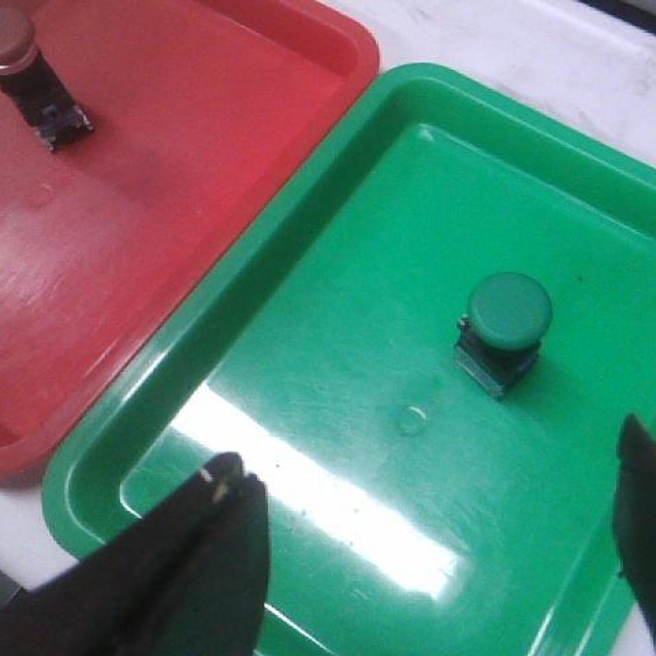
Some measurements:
the green button at (506,330) lateral offset from jaws = 1.2 inches right
the green tray at (334,453) lateral offset from jaws = 2.0 inches left
the red button at (30,82) lateral offset from jaws = 8.6 inches left
the green tray at (334,453) depth along approach from the jaw tips = 7.8 inches
axial distance tip to the red button at (30,82) = 11.5 inches
forward gripper travel left to the green button at (506,330) = 6.8 inches
